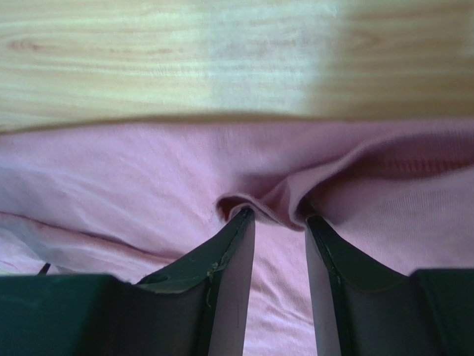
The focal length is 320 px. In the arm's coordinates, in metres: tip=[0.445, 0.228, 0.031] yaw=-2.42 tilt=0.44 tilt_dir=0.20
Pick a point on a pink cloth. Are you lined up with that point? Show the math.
Pink cloth: pixel (448, 193)
Spot straight below the gripper: (277, 213)
Gap right in the image: about 0.065 m
Gap up in the image: about 0.029 m
Image right, in the arm's axes = (cos(yaw), sin(yaw)) = (cos(-2.42), sin(-2.42)) = (-0.751, -0.661)
Image up, in the arm's axes = (-sin(yaw), cos(yaw)) = (0.661, -0.751)
Move = gap right * image right + gap up * image up = 0.065 * (-0.751, -0.661) + 0.029 * (0.661, -0.751) = (-0.030, -0.065) m
Target = tip + move = (0.445, 0.228) + (-0.030, -0.065) = (0.415, 0.163) m
Distance to move = sqrt((-0.030)^2 + (-0.065)^2) = 0.072 m
Lined up (within 0.02 m)? 0.072 >= 0.02, so no
